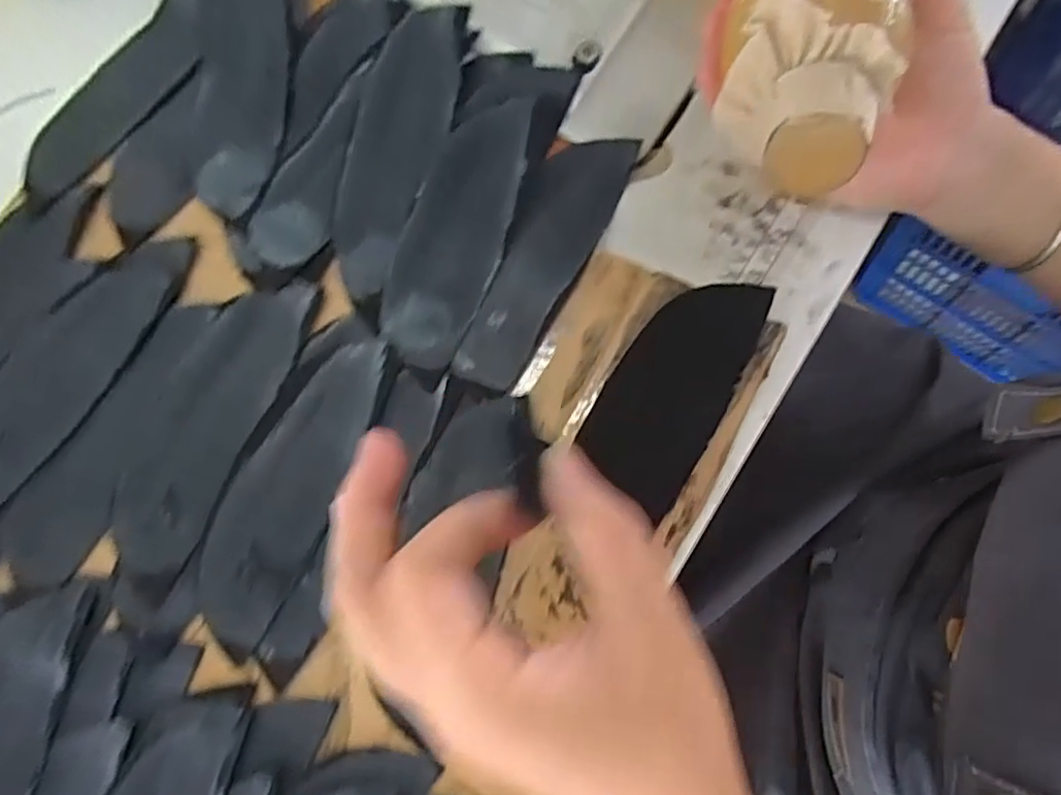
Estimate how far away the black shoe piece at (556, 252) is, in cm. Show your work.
Edge pixels: (604, 140), (480, 387)
Physical size ≈ 13.0 cm
Size in the image = √((604 − 480)² + (387 − 140)²) = 276 px
Focal length ≈ 650 px
Depth = focal length × physical size ÷ size in the image = 650 × 13.0 ÷ 276 = 30.6 cm
